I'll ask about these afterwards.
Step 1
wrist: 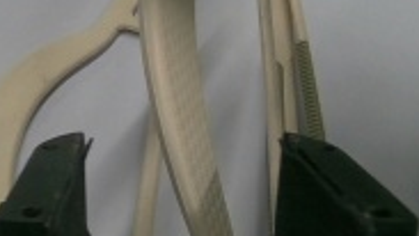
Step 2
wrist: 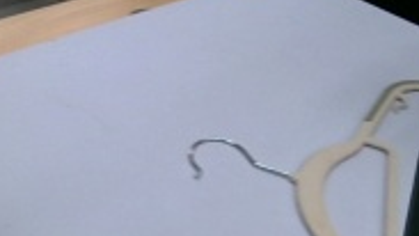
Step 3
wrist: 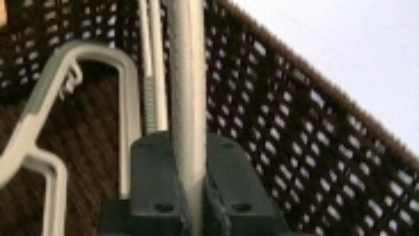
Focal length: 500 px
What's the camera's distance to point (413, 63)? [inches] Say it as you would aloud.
nineteen inches
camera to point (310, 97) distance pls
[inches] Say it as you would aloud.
ten inches
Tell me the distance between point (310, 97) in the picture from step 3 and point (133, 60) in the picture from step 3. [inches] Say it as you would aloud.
seven inches
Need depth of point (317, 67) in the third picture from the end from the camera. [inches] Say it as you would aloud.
ten inches
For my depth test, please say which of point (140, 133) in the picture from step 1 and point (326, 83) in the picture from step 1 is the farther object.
point (326, 83) in the picture from step 1
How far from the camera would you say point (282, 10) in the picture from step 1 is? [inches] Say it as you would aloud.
eleven inches
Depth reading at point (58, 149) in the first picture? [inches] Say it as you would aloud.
four inches
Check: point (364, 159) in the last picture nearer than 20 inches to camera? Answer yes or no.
yes
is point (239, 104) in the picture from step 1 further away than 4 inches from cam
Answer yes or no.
yes
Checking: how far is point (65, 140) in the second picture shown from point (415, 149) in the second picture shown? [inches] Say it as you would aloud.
eleven inches
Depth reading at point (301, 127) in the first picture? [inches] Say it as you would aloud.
nine inches
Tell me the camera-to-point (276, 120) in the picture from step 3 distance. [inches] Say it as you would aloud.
eleven inches
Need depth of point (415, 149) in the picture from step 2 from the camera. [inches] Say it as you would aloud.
seventeen inches
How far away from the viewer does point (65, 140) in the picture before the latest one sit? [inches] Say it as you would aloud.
fourteen inches
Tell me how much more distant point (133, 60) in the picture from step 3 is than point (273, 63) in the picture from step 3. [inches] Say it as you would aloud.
five inches
